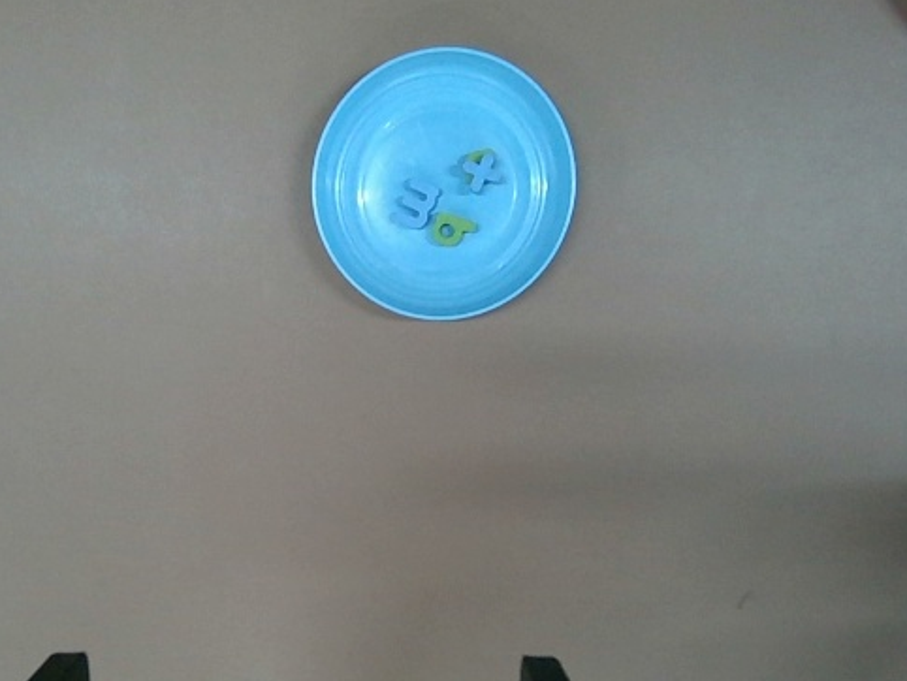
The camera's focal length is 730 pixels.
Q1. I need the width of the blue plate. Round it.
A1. 20 centimeters

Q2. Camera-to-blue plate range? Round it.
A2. 56 centimeters

